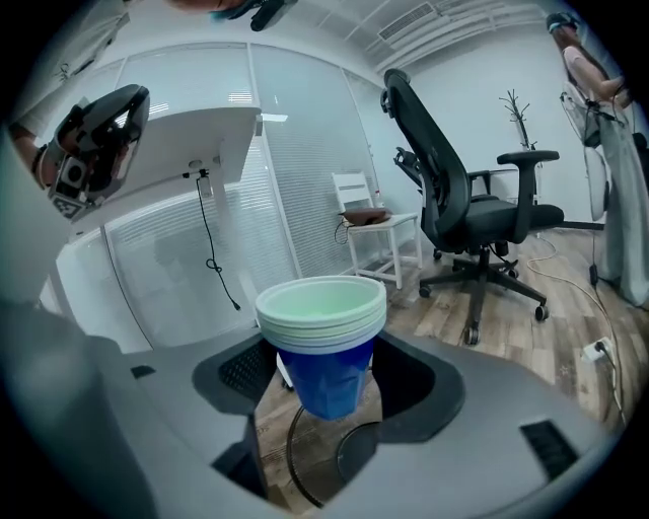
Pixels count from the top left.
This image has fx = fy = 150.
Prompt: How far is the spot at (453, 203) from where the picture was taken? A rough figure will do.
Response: approximately 16 inches

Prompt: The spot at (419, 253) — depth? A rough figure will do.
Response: approximately 42 inches

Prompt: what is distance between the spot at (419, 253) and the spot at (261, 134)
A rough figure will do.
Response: approximately 47 inches

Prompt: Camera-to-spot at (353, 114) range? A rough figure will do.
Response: approximately 49 inches

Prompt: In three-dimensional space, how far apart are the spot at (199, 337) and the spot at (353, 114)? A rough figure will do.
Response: approximately 91 inches

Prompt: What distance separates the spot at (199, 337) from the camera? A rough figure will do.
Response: approximately 28 inches

